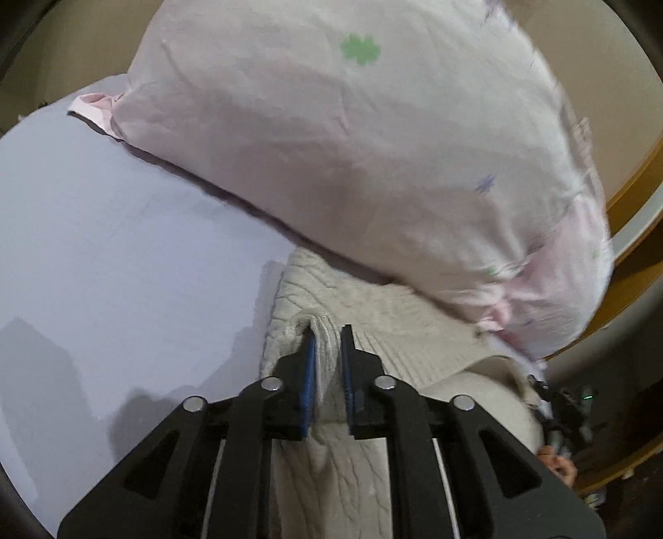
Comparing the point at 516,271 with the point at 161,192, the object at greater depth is the point at 516,271.
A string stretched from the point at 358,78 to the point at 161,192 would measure 13.9 cm.
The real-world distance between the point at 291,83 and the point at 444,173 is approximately 11.0 cm.
